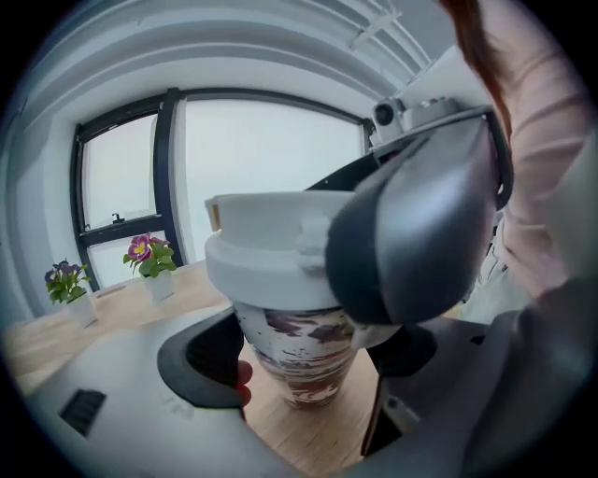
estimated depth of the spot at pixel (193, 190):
766 millimetres.
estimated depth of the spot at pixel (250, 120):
797 millimetres.
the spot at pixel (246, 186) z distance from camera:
903 millimetres.
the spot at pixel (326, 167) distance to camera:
1118 millimetres.
